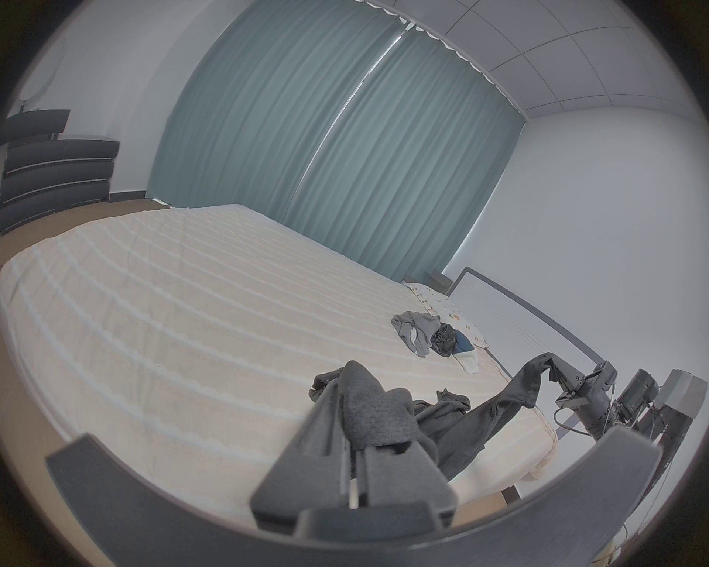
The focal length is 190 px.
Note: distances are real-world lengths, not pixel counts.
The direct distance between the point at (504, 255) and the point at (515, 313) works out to 0.53 m.
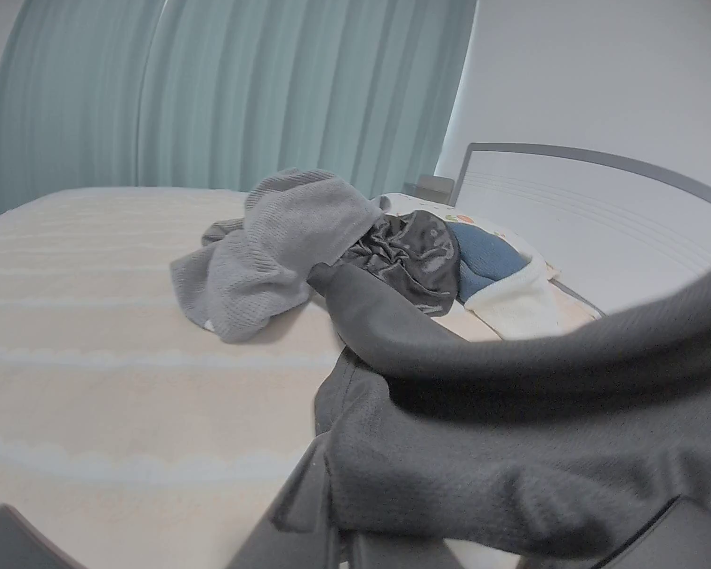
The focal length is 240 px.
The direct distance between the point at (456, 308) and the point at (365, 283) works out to 0.19 m.
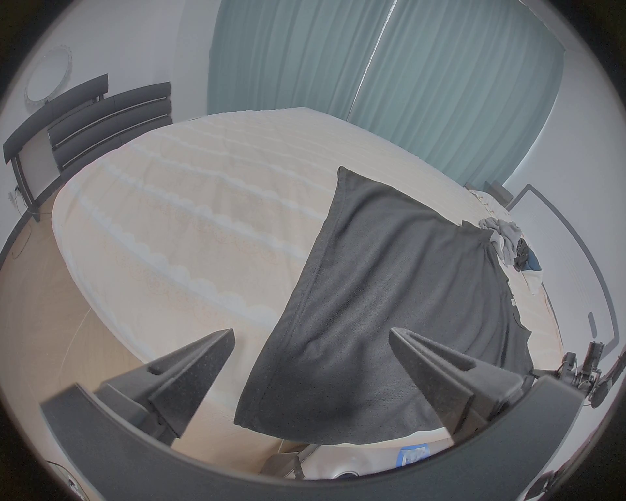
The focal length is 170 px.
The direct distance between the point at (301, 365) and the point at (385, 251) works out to 0.17 m.
